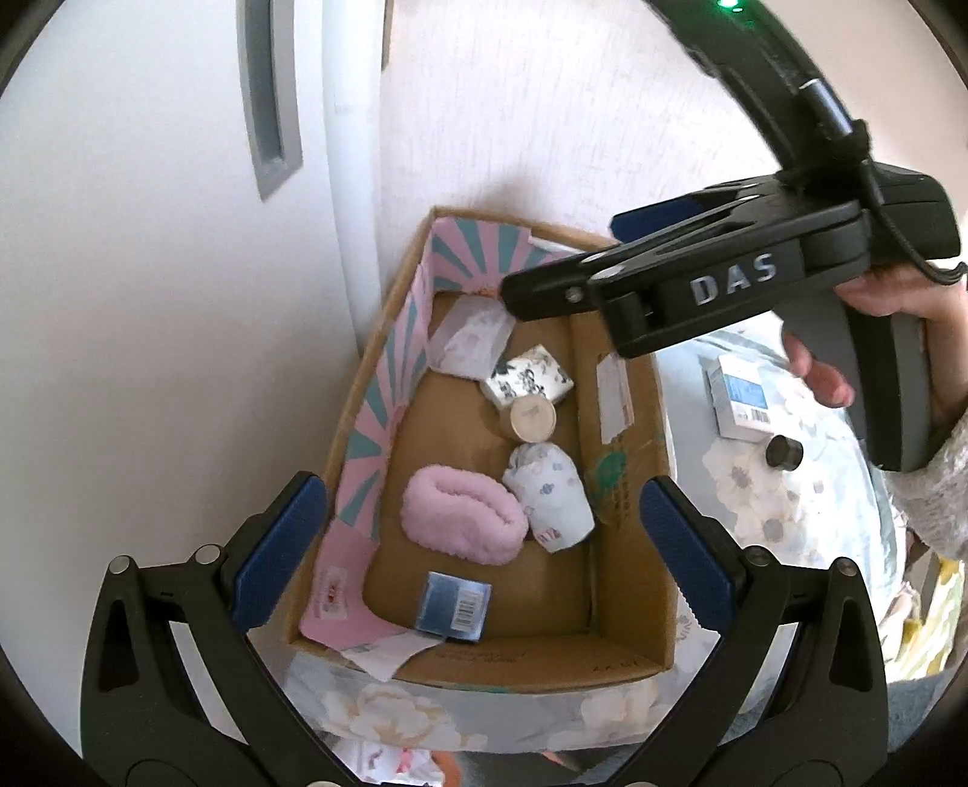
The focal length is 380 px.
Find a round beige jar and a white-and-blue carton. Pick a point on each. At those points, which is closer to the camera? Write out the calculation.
Round beige jar: pixel (533, 418), depth ≈ 26.8 cm
White-and-blue carton: pixel (739, 400), depth ≈ 35.0 cm
Compare the depths: 26.8 < 35.0
Closer: round beige jar
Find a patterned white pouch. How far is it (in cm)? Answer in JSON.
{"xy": [554, 494], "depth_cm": 21.8}
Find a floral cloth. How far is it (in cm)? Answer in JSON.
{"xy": [781, 503], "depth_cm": 30.2}
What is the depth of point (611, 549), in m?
0.222
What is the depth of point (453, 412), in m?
0.316
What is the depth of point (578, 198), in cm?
29.1
